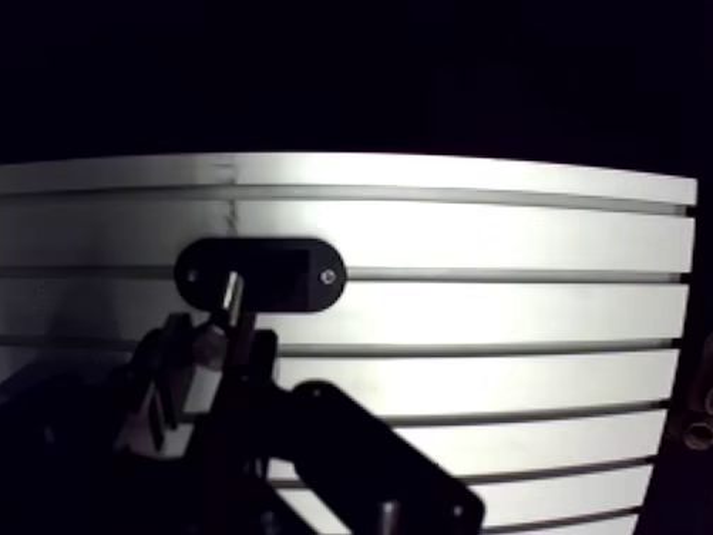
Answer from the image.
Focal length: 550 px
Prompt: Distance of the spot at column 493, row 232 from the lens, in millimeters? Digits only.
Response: 338

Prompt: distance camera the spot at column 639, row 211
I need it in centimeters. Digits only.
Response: 34.8

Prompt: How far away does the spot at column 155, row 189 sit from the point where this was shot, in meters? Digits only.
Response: 0.323

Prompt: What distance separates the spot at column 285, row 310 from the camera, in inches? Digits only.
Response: 12.7

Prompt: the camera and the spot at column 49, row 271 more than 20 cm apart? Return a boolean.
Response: True

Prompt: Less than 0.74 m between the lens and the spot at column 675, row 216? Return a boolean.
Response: True

